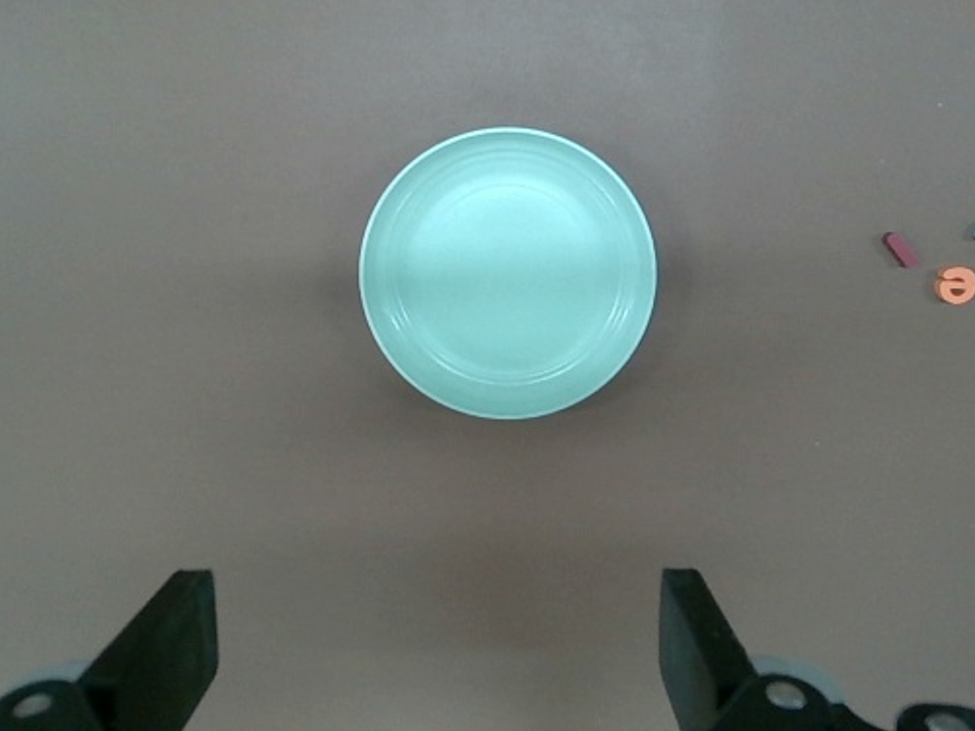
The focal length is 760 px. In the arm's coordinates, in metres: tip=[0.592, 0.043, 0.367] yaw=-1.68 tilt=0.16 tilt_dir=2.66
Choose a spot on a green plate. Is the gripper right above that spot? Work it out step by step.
Green plate: at (506, 252)
Where the gripper would land: (503, 264)
Offset right in the image ≈ 0.002 m
Offset up in the image ≈ 0.007 m
Image right, in the arm's axes = (cos(yaw), sin(yaw)) = (cos(-1.68), sin(-1.68)) = (-0.109, -0.994)
Image up, in the arm's axes = (-sin(yaw), cos(yaw)) = (0.994, -0.109)
Move = offset right * image right + offset up * image up = 0.002 * (-0.109, -0.994) + 0.007 * (0.994, -0.109) = (0.007, -0.003) m
New position = tip + move = (0.592, 0.043) + (0.007, -0.003) = (0.599, 0.040) m
Distance to move = sqrt(0.007^2 + (-0.003)^2) = 0.008 m
Lined up (within 0.02 m)? 0.008 < 0.02, so yes
